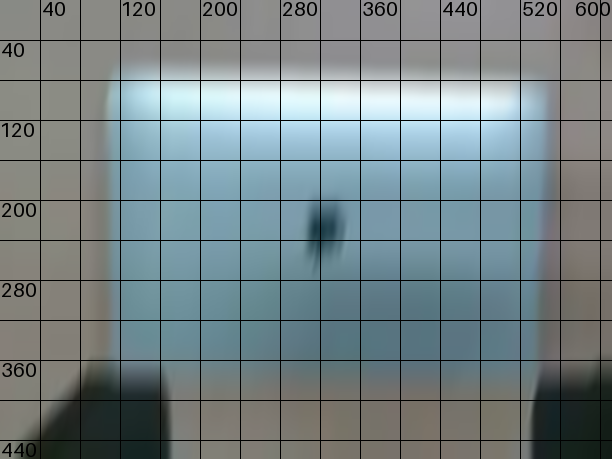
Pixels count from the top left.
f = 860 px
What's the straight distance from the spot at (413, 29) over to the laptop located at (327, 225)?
Roughly 150 millimetres.

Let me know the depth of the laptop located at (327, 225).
Roughly 612 millimetres.

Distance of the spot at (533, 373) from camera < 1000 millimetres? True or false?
True.

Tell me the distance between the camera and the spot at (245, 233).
Roughly 621 millimetres.

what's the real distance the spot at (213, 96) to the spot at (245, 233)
Roughly 99 millimetres.

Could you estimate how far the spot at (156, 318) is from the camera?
Roughly 649 millimetres.

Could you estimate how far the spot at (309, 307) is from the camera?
Roughly 631 millimetres.

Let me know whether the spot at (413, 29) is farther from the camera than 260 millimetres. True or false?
True.

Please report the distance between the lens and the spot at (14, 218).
Roughly 648 millimetres.

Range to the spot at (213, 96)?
Roughly 599 millimetres.

